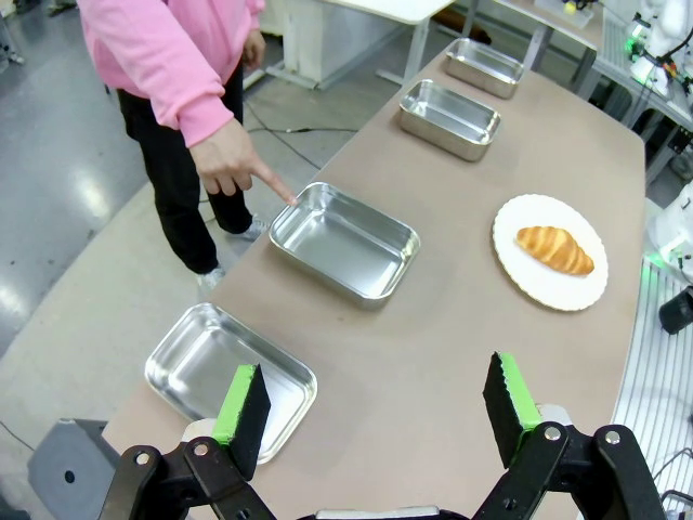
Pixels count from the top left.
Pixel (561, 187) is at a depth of 68.0 cm.
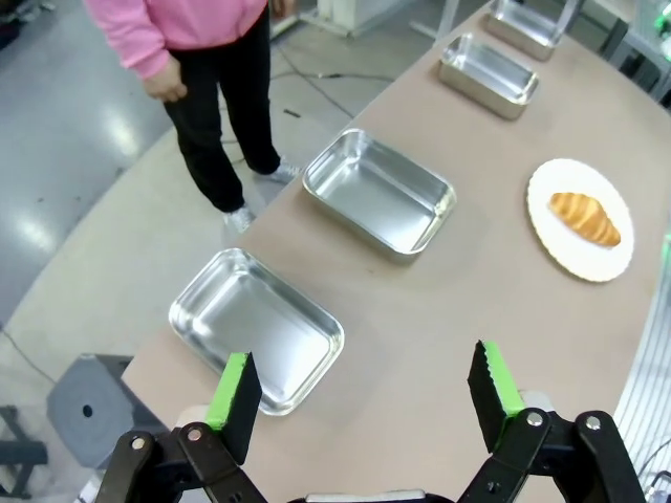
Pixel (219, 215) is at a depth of 149.5 cm.
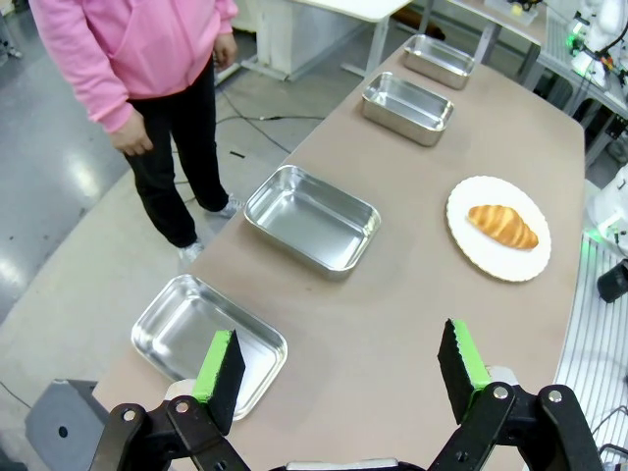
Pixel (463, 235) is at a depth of 57.1 cm.
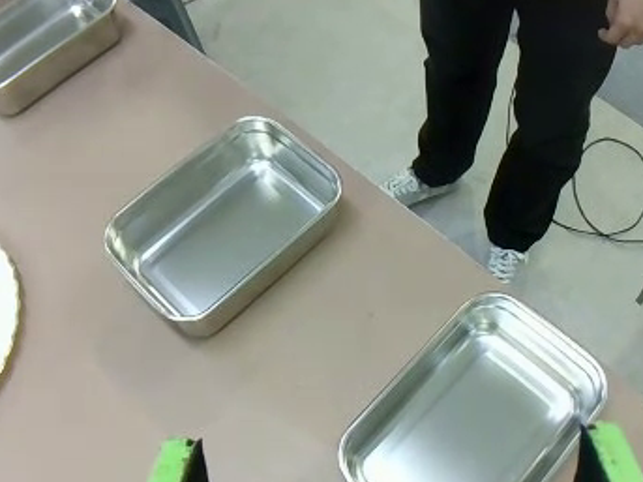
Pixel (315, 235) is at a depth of 57.1 cm.
